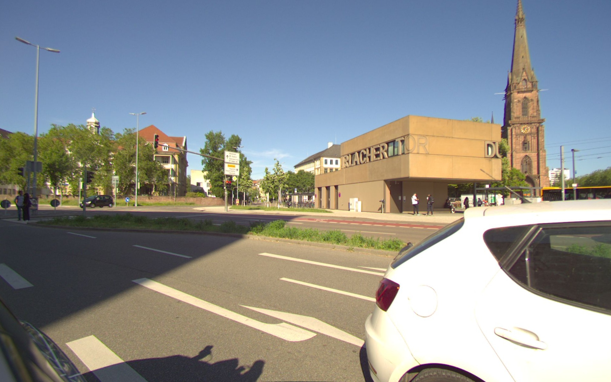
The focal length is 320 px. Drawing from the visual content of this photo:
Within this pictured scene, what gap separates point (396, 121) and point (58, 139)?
266 ft

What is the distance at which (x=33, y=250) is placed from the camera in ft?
29.3

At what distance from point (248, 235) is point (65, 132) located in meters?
86.6

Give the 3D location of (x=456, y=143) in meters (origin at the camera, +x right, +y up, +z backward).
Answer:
(12.49, 3.65, -25.53)

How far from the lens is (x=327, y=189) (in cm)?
4123

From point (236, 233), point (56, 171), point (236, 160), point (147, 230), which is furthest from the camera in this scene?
point (56, 171)

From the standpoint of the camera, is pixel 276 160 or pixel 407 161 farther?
pixel 276 160

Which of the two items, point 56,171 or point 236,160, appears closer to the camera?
point 236,160

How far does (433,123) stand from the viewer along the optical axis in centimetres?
2495

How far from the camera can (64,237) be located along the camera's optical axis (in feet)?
37.8

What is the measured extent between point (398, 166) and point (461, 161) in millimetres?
5114

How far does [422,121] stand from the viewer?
2459 cm

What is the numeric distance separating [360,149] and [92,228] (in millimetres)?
24186

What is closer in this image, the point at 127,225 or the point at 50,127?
the point at 127,225

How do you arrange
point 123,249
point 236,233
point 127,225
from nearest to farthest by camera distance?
point 123,249, point 236,233, point 127,225

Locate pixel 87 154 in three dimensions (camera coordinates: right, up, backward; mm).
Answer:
(-50439, 8116, -75048)

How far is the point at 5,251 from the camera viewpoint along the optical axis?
8556 mm

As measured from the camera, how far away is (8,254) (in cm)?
820

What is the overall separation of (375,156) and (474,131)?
8.24m

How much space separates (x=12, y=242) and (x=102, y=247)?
3.96 meters

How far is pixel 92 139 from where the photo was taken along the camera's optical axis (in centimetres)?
7596

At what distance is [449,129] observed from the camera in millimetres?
25343

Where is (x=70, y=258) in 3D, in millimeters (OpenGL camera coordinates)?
(-5414, -1575, -7457)
